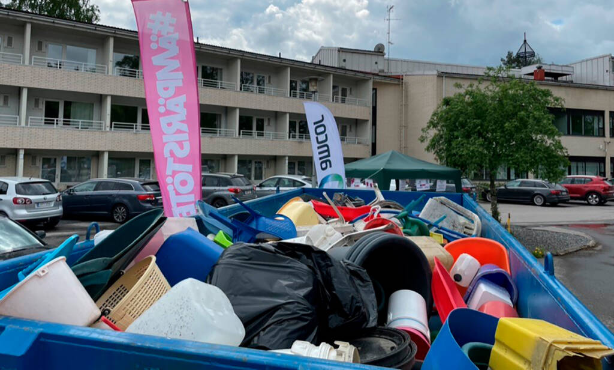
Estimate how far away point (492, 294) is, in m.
2.743
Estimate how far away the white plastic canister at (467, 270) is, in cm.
307.4
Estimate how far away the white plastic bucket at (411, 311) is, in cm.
246.9
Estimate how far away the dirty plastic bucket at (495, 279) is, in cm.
294.7
